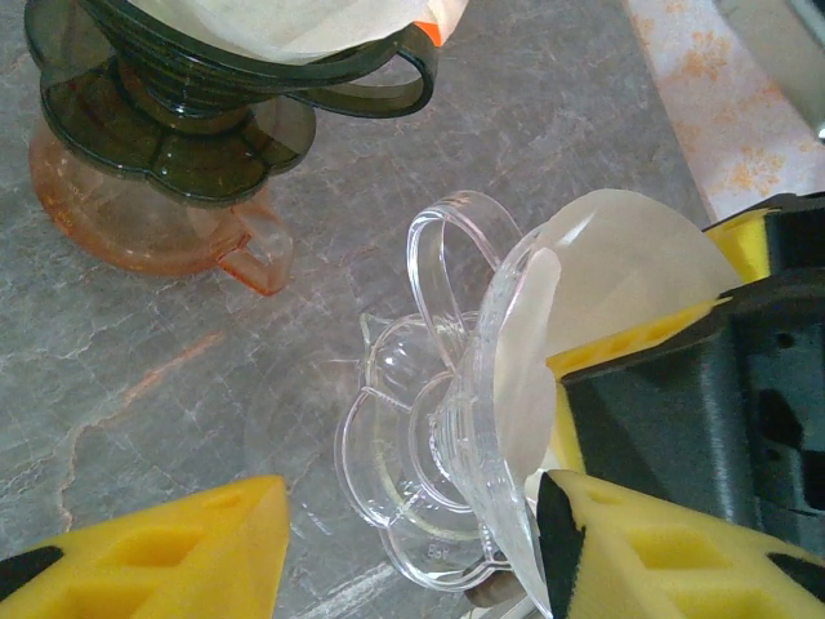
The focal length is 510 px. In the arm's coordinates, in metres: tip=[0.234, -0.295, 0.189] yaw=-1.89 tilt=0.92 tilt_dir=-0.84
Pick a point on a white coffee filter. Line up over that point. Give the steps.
White coffee filter: pixel (619, 271)
Where the gripper would land: (210, 485)
Error right in the image ~ 0.054 m
Error up in the image ~ 0.053 m
Image right, in the arm's axes = (cos(yaw), sin(yaw)) = (cos(-1.89), sin(-1.89)) = (-0.314, -0.949)
Image up, in the arm's axes = (-sin(yaw), cos(yaw)) = (0.949, -0.314)
Move = error right * image right + error up * image up = 0.054 * (-0.314, -0.949) + 0.053 * (0.949, -0.314) = (0.033, -0.068) m
Target = tip + move = (0.234, -0.295) + (0.033, -0.068) = (0.267, -0.363) m
Distance to move = sqrt(0.033**2 + (-0.068)**2) = 0.076 m
Lined up already (within 0.02 m)? 0.076 >= 0.02, so no
